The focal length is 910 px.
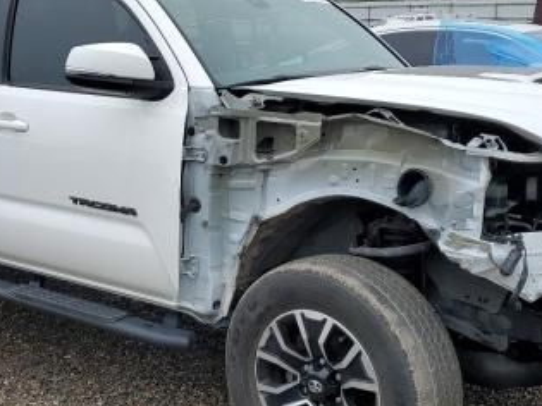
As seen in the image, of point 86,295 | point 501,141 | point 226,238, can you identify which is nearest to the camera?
point 501,141

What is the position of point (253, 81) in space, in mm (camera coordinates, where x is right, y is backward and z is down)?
(-70, -3623, -480)

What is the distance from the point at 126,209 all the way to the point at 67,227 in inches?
14.5

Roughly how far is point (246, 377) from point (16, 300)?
1251 millimetres

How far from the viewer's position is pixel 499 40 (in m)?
8.39

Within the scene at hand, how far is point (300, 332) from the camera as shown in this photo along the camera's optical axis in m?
3.22

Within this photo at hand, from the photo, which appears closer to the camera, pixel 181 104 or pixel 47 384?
pixel 181 104

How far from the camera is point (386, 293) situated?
3.05 metres

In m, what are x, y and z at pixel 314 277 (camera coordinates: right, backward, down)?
(0.15, -3.15, 0.26)

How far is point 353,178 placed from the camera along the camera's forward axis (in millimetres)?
3200

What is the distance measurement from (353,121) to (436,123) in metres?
0.27

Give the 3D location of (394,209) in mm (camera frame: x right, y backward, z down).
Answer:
(410, -3093, 21)

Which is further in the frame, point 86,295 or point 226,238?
point 86,295

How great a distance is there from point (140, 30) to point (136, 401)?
1654mm

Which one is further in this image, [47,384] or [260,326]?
[47,384]

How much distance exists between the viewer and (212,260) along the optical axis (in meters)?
3.49

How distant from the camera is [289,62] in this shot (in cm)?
391

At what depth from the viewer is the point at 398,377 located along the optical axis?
116 inches

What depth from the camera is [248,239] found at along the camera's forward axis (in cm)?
346

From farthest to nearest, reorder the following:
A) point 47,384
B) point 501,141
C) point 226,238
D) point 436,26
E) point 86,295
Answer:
point 436,26, point 86,295, point 47,384, point 226,238, point 501,141

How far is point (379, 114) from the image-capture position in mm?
3157

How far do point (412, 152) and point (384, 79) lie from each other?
1.67ft

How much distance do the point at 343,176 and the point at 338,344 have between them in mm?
586
